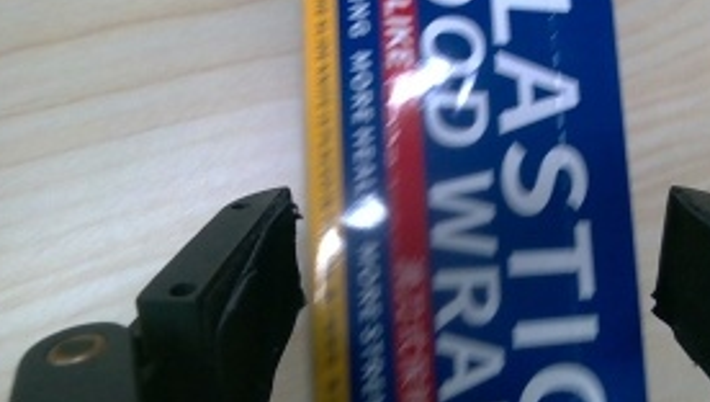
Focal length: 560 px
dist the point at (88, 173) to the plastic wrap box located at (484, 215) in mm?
Estimated: 87 mm.

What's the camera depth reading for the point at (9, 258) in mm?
Close to 127 mm.

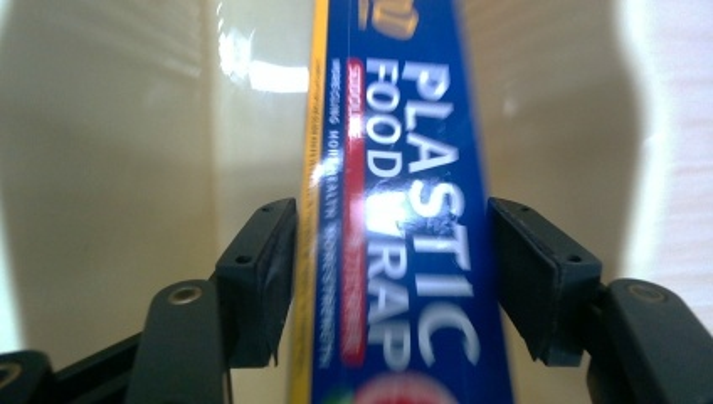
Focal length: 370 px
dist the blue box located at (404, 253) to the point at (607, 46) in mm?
Estimated: 253 mm.

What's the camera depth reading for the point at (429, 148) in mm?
Close to 100 mm.

